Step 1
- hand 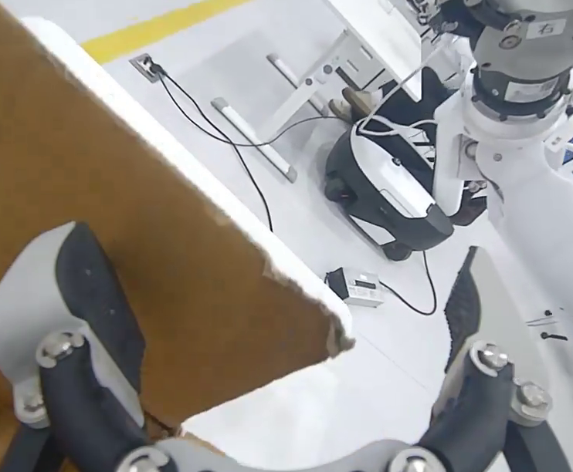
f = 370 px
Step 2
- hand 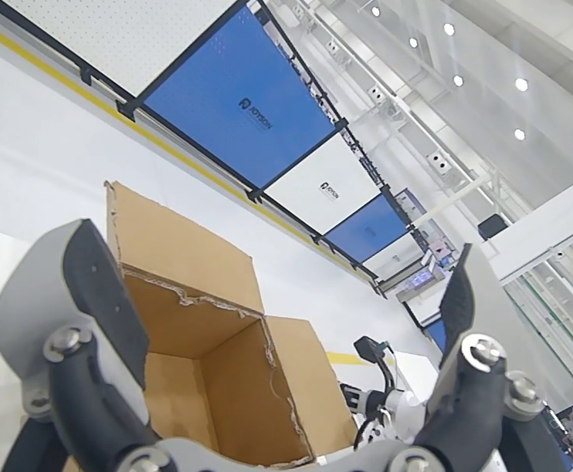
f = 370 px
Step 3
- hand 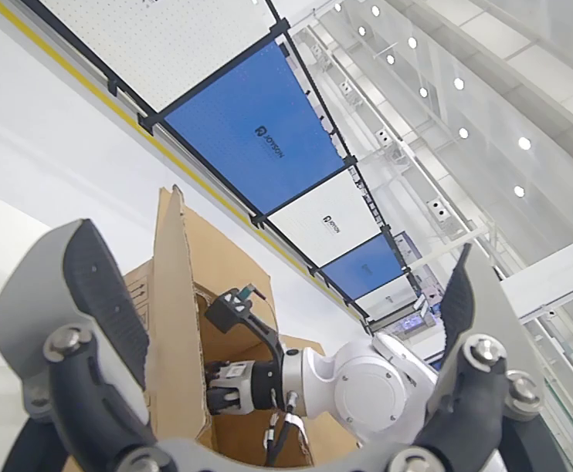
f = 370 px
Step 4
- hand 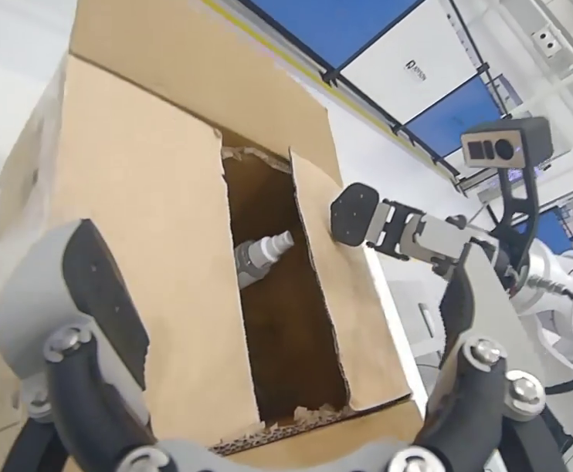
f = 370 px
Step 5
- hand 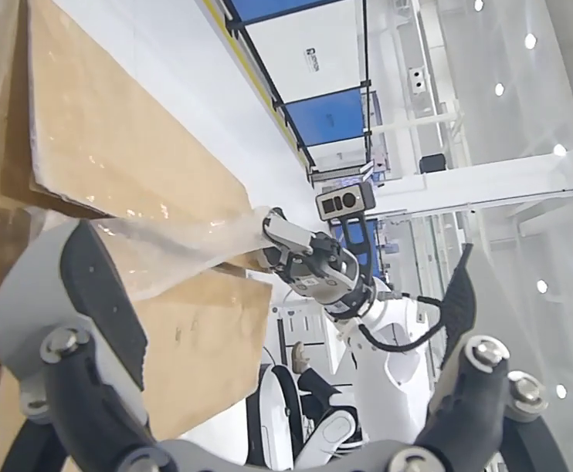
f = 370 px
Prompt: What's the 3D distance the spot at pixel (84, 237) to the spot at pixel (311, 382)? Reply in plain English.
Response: Approximately 2.59 meters.

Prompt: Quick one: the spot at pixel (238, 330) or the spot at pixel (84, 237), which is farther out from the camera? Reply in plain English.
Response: The spot at pixel (238, 330).

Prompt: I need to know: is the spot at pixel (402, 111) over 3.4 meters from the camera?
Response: yes

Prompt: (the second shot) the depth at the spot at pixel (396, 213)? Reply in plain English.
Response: The depth is 4.84 meters.

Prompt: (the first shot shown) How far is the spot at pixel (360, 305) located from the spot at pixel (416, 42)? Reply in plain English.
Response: That's roughly 1.17 meters.

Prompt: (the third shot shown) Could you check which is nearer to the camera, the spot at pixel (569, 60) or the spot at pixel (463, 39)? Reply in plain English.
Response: The spot at pixel (569, 60), it seems.

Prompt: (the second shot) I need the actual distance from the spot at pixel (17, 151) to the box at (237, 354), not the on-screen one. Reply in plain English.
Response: Best guess: 1.35 meters.

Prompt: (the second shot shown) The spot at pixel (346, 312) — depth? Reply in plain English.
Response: Looks like 3.99 meters.

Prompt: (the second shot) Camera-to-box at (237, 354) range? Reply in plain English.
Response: The depth is 0.62 meters.

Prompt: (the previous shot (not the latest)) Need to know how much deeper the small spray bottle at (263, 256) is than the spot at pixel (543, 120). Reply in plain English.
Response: Estimated 0.07 meters.

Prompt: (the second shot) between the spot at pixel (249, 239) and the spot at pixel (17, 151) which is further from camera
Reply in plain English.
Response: It's the spot at pixel (249, 239).

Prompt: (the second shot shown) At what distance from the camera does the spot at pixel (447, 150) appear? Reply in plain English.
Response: Estimated at 9.11 meters.

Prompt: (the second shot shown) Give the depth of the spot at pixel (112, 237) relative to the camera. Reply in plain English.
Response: The depth is 0.43 meters.

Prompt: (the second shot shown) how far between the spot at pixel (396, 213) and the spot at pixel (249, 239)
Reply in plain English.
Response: roughly 2.57 meters

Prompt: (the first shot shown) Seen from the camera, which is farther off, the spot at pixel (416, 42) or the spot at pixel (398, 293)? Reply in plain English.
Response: I'd go with the spot at pixel (398, 293).

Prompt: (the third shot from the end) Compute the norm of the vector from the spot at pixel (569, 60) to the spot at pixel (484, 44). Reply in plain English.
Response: About 1.67 meters.

